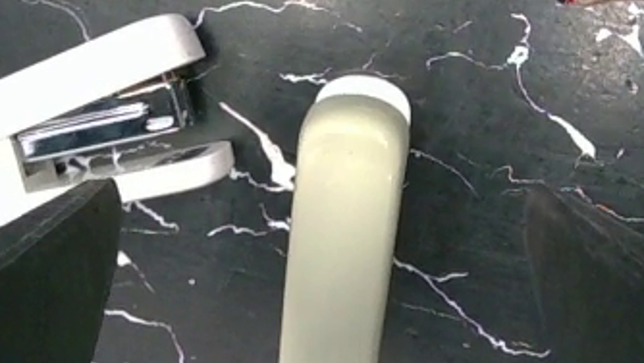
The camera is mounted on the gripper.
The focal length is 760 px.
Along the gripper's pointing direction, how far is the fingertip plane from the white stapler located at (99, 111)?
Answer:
2.4 in more.
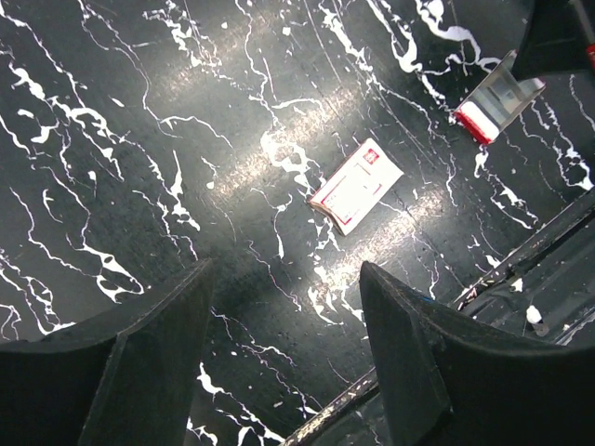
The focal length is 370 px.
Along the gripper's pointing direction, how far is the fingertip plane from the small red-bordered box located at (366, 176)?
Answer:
5.0 in more.
